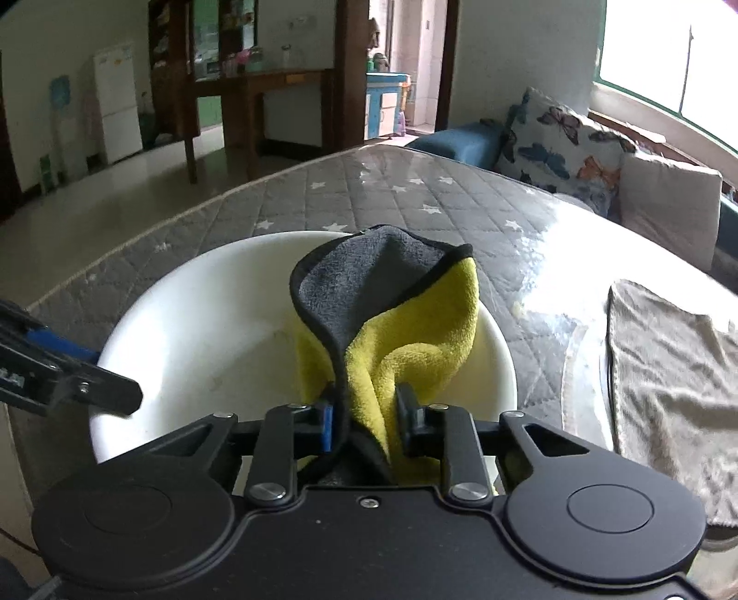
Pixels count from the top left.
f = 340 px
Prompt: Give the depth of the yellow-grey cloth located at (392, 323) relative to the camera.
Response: 16.2 centimeters

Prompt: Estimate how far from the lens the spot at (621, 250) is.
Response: 36.7 centimeters

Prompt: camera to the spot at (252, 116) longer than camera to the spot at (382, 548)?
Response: yes

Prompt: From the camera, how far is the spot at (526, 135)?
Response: 134.8 centimeters

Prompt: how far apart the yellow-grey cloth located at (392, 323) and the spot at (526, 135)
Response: 160.2 centimeters

